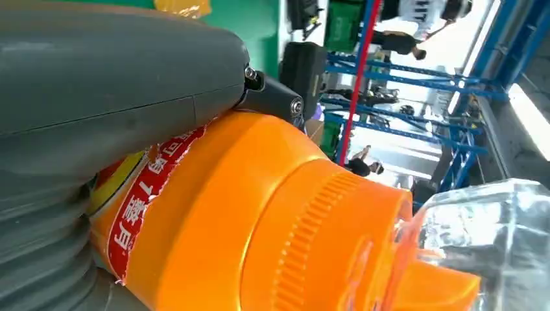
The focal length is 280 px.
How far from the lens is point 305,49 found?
0.859 m
